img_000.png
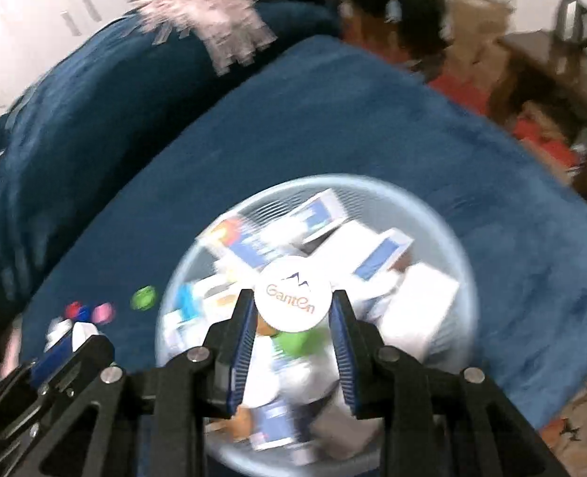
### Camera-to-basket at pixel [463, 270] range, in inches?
7.0 in

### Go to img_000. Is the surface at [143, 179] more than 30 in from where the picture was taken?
no

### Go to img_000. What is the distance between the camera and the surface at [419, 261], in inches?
8.4 in

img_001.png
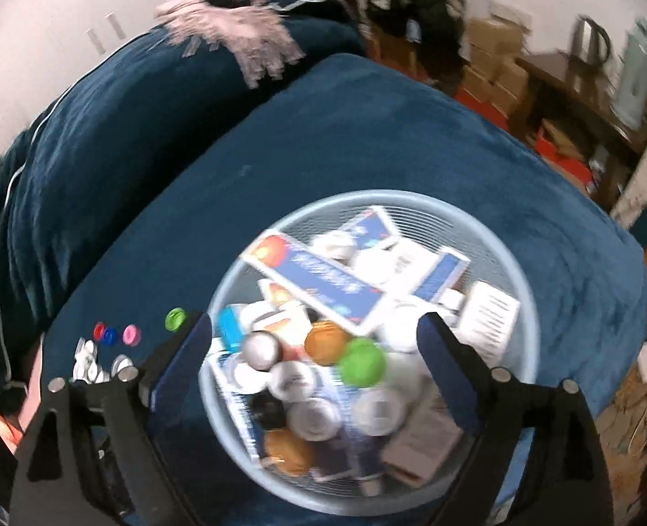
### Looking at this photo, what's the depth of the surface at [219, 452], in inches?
8.9 in

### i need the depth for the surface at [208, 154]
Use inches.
20.1 in

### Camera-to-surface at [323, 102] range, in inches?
19.5 in

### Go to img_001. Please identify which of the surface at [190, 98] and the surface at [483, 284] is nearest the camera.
the surface at [483, 284]

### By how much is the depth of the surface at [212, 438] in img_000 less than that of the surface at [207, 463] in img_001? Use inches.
1.9 in

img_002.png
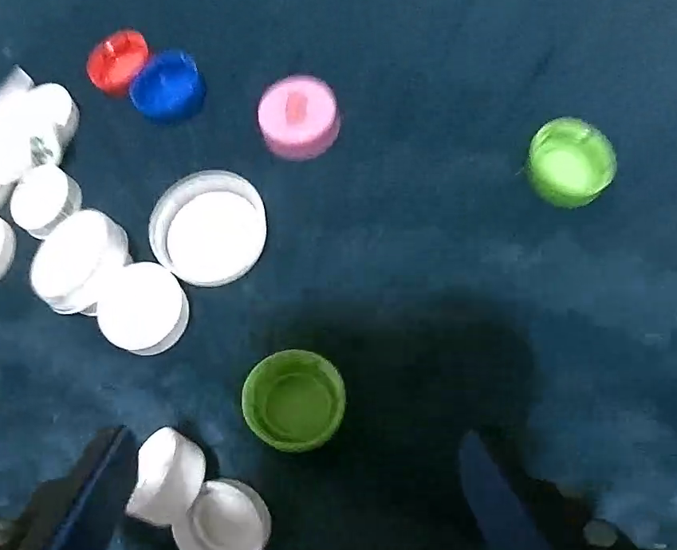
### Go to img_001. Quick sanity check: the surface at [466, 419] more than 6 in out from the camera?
no

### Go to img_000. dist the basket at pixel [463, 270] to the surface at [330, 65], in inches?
21.2 in

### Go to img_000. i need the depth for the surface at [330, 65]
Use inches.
21.3 in

